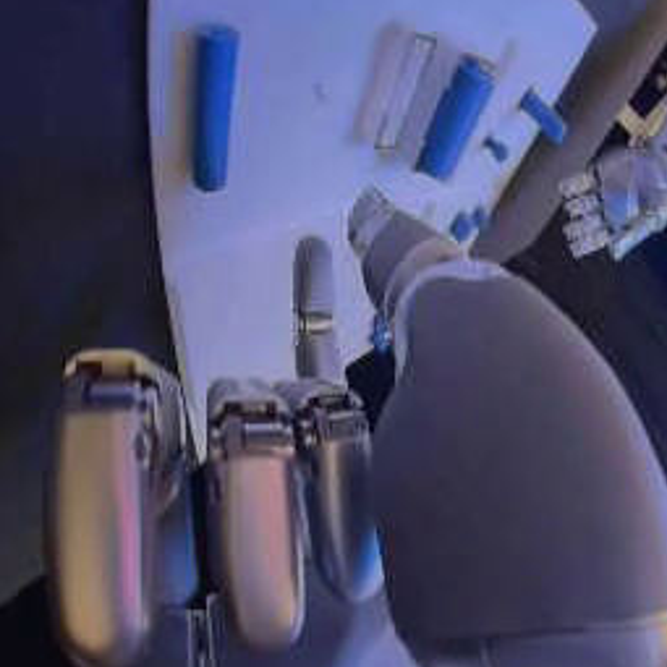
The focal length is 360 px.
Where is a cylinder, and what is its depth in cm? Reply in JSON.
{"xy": [215, 108], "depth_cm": 10.3}
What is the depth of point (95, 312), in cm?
13.2
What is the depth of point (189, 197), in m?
0.14
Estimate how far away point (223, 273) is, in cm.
18.3
